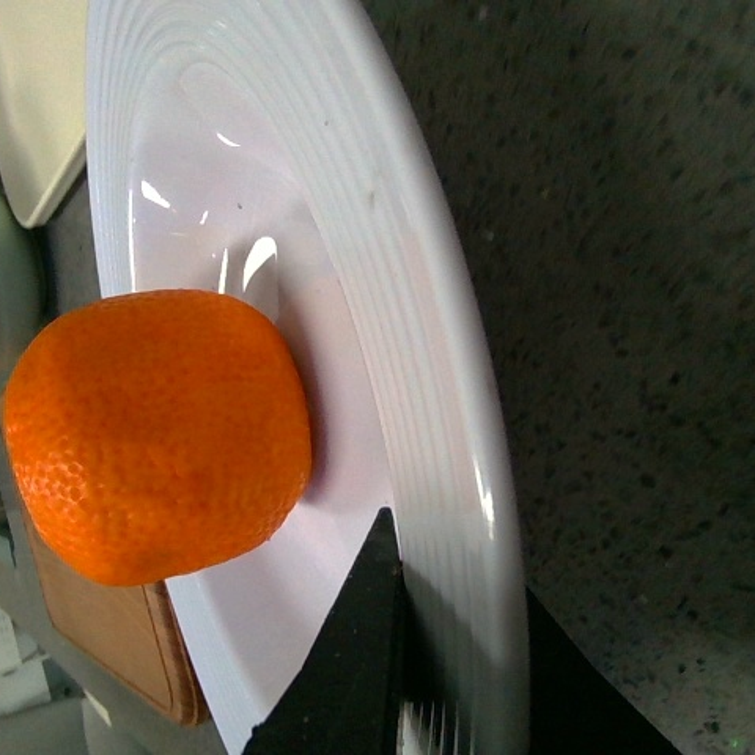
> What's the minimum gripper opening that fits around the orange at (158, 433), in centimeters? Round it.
The orange at (158, 433) measures 7 centimeters across.
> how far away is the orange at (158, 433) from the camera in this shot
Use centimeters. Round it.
From the lens, the orange at (158, 433) is about 13 centimeters away.
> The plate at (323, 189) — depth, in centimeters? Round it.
In camera coordinates, the plate at (323, 189) has a depth of 7 centimeters.
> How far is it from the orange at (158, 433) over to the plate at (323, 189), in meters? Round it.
The direct distance between the orange at (158, 433) and the plate at (323, 189) works out to 0.07 meters.
